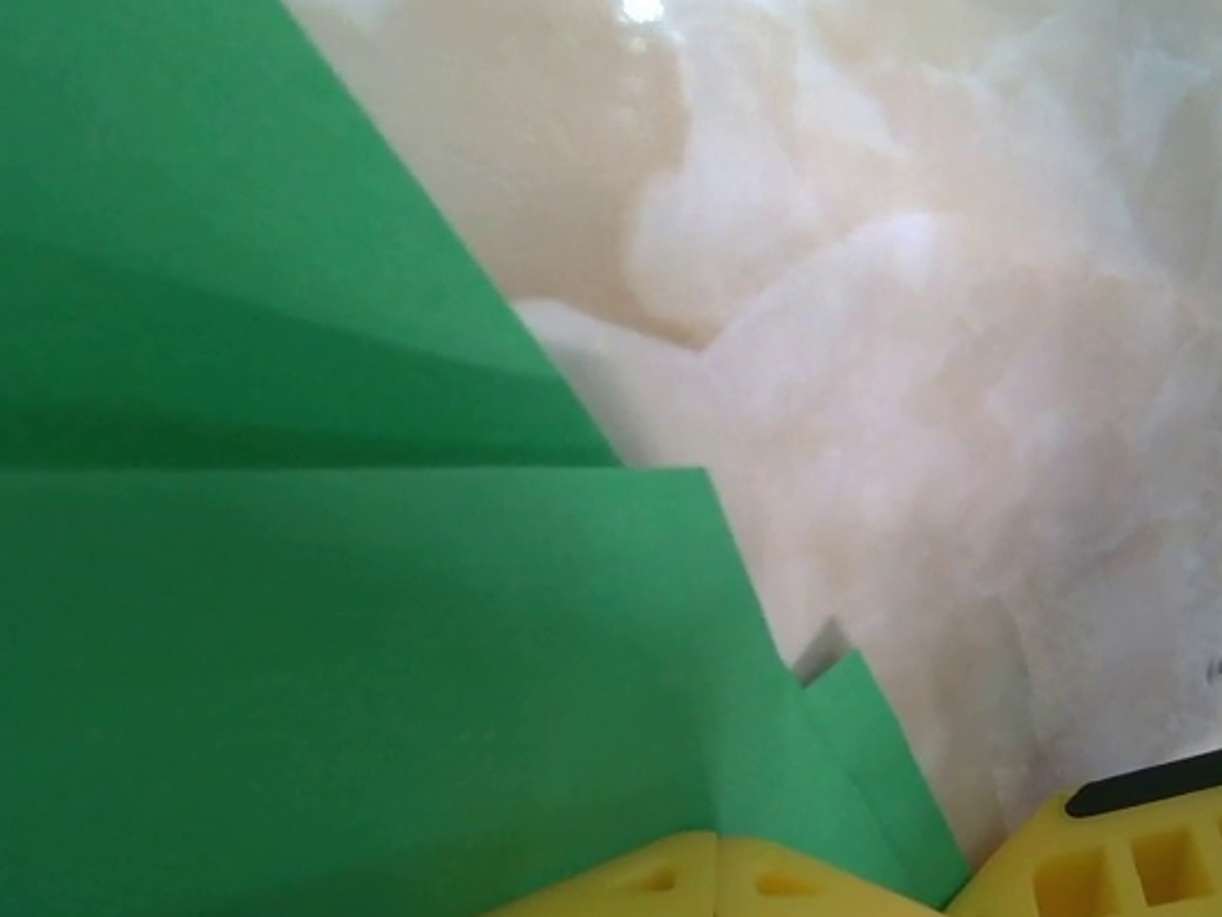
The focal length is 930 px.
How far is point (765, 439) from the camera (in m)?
0.09
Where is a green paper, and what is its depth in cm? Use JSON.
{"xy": [308, 714], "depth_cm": 6.5}
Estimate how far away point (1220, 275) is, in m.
0.14
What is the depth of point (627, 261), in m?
0.08
